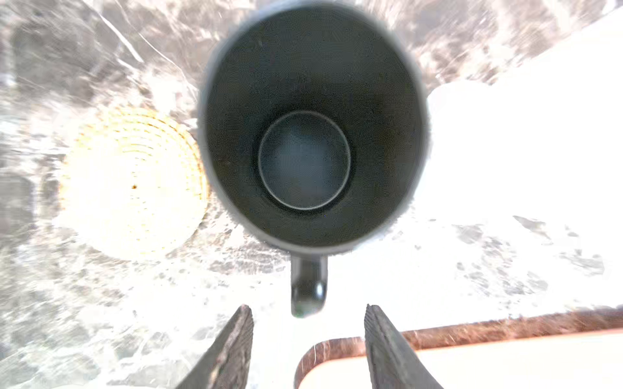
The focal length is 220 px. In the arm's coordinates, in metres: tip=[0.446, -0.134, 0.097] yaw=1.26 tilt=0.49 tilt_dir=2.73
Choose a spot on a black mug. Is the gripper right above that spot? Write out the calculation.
Black mug: at (314, 116)
Where the gripper would land: (307, 320)
Error right in the picture: about 0.011 m
Error up in the picture: about 0.106 m
Picture right, in the arm's axes = (cos(yaw), sin(yaw)) = (cos(1.26), sin(1.26)) = (0.306, 0.952)
Picture up, in the arm's axes = (-sin(yaw), cos(yaw)) = (-0.952, 0.306)
Move = error right * picture right + error up * picture up = 0.011 * (0.306, 0.952) + 0.106 * (-0.952, 0.306) = (-0.098, 0.043) m
Target = tip + move = (0.446, -0.134) + (-0.098, 0.043) = (0.348, -0.091) m
Distance to move = sqrt((-0.098)^2 + 0.043^2) = 0.107 m
Lined up (within 0.02 m)? 0.107 >= 0.02, so no
